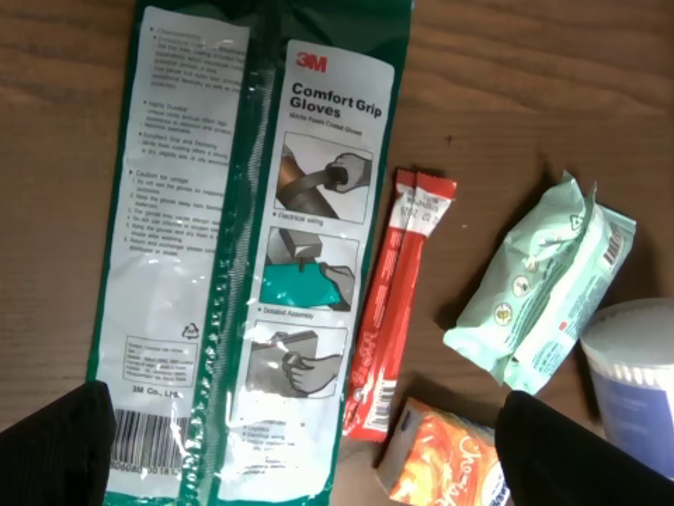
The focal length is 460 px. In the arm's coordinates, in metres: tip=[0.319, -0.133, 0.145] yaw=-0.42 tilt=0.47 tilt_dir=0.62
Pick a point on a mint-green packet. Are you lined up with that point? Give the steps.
Mint-green packet: pixel (563, 252)
Where the gripper would land: (241, 305)
Offset right in the image ≈ 0.180 m
Offset up in the image ≈ 0.027 m
Image right, in the arm's axes = (cos(yaw), sin(yaw)) = (cos(-0.42), sin(-0.42)) = (0.913, -0.408)
Image up, in the arm's axes = (-sin(yaw), cos(yaw)) = (0.408, 0.913)
Move = offset right · image right + offset up · image up = 0.180 · (0.913, -0.408) + 0.027 · (0.408, 0.913) = (0.175, -0.049) m
Goal = tip + move = (0.319, -0.133) + (0.175, -0.049) = (0.494, -0.182) m
Distance to move = √(0.175² + (-0.049)²) = 0.182 m
Lined up (within 0.02 m)? 0.182 ≥ 0.02, so no
